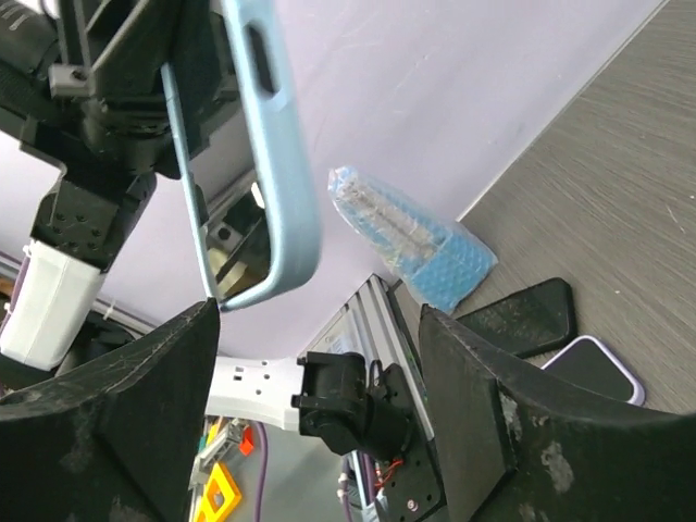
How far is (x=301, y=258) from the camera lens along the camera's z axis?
0.108 m

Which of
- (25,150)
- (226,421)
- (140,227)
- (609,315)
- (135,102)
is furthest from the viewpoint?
(226,421)

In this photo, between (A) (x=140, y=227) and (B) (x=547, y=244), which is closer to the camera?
(B) (x=547, y=244)

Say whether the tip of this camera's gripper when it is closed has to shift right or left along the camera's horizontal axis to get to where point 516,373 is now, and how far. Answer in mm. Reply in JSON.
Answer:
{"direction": "right", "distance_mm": 42}

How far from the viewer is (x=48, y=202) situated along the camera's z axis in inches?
11.64

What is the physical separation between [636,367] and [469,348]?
0.351 m

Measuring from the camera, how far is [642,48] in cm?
56.5

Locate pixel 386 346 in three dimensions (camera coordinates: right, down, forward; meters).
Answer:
(0.054, 0.121, 0.670)

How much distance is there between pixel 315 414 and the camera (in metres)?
0.464

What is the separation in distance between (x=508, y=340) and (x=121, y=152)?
1.304ft

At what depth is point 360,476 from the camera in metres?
0.571

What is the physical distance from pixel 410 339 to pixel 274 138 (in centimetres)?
57.8

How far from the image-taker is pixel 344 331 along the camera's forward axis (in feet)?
2.596

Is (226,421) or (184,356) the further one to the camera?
(226,421)

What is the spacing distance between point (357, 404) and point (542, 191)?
33.6 cm

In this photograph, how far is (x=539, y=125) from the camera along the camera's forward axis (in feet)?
2.135

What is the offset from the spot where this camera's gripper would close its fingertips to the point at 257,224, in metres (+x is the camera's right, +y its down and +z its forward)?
(-0.012, -0.026, -0.033)

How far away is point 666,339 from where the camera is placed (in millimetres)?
377

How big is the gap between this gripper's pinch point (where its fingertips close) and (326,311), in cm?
69.3

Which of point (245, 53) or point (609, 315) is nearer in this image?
point (245, 53)

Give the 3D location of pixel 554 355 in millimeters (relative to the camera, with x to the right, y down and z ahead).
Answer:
(193, 88, 448)

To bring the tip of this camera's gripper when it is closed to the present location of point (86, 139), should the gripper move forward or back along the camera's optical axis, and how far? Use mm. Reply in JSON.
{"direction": "forward", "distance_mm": 122}

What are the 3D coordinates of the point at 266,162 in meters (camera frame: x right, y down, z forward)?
(-0.018, -0.022, 0.106)

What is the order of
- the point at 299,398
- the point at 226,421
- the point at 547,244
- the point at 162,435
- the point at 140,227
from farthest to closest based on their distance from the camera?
the point at 226,421 > the point at 140,227 > the point at 547,244 > the point at 299,398 > the point at 162,435

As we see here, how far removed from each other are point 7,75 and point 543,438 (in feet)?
1.000

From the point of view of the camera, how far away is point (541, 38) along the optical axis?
0.653 meters

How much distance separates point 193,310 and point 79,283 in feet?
0.846
